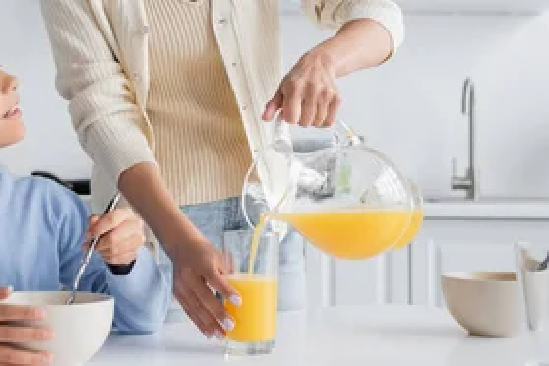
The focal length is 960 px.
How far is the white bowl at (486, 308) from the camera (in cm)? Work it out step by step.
Edge pixels: (445, 304), (521, 304)
Physical span ≈ 7.1 cm
Span in pixels = 521 - 445 = 76 px
Depth = focal length × physical span / span in pixels = 960 × 7.1 / 76 = 89.7 cm
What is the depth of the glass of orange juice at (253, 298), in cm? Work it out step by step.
Edge pixels: (250, 230), (250, 355)
Physical span ≈ 10.3 cm
Span in pixels = 355 - 230 = 125 px
Depth = focal length × physical span / span in pixels = 960 × 10.3 / 125 = 79.1 cm
